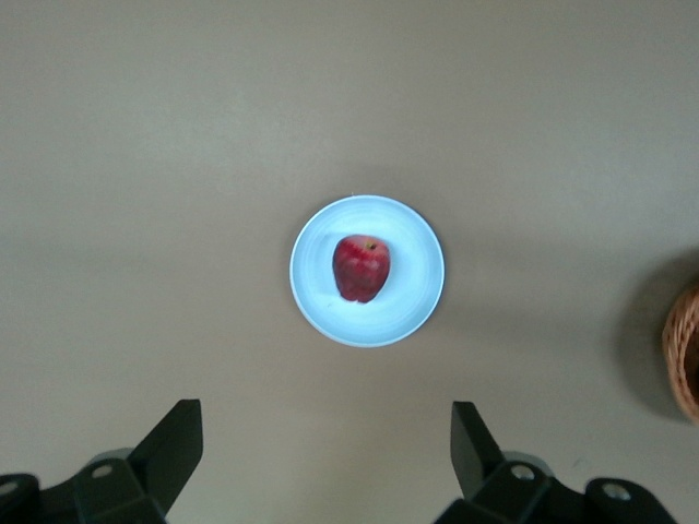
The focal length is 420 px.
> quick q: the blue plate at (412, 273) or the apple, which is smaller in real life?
apple
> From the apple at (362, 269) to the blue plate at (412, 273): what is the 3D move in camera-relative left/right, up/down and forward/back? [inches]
2.7 right, 0.2 down and 3.0 forward
